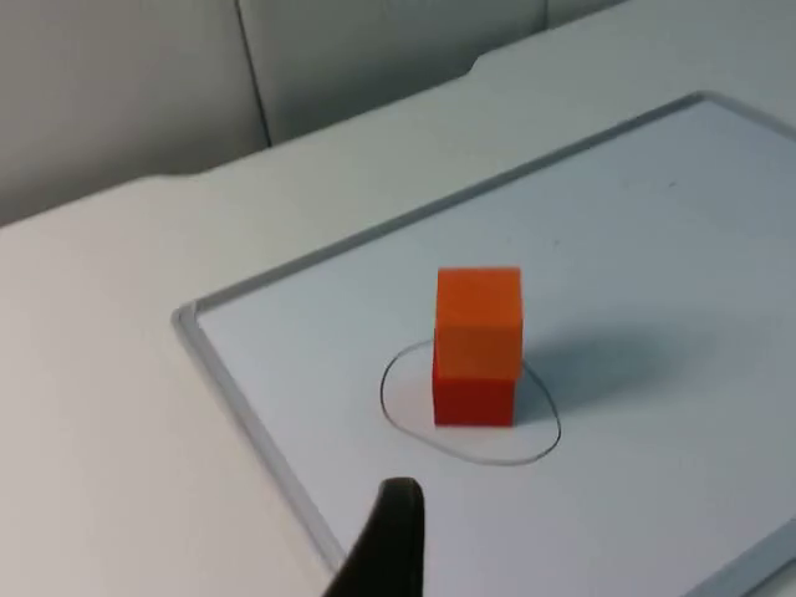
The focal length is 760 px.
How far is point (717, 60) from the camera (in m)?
0.855
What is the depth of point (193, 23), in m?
0.736
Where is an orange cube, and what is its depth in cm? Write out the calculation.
Pixel: (479, 299)
Edges: (478, 269), (478, 378)
Span in the image = 378 - 269 = 109 px
True span ≈ 6.5 cm
Distance from the camera = focal length · true span / span in the image = 760 · 6.5 / 109 = 45.3 cm
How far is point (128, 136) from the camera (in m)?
0.769
